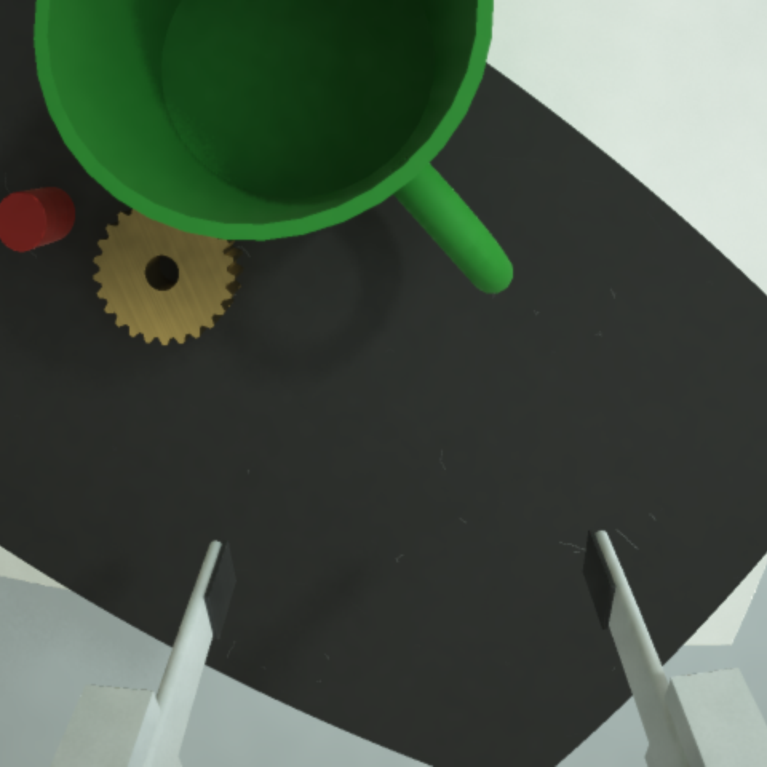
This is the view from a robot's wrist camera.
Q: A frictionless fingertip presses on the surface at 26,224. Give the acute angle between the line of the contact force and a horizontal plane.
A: 90°
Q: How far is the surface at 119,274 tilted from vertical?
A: 90°
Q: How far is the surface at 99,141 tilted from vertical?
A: 0°
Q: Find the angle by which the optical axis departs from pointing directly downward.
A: 19°
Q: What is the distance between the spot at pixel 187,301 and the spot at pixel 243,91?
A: 0.064 m
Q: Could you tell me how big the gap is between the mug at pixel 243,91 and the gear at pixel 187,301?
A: 0.007 m
